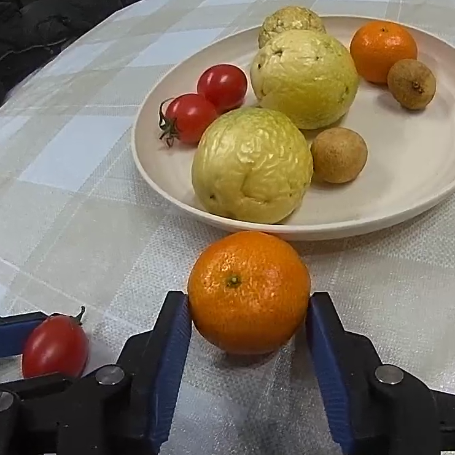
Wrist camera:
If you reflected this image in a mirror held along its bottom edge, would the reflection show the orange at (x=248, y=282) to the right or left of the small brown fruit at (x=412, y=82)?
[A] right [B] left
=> [B]
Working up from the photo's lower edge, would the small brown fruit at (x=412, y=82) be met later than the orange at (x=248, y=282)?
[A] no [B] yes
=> [B]
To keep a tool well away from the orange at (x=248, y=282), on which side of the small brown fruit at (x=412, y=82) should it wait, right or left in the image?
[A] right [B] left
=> [A]
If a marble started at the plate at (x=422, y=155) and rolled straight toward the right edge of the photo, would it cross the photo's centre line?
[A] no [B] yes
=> [A]
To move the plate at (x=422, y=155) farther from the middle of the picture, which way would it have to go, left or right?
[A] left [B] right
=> [B]
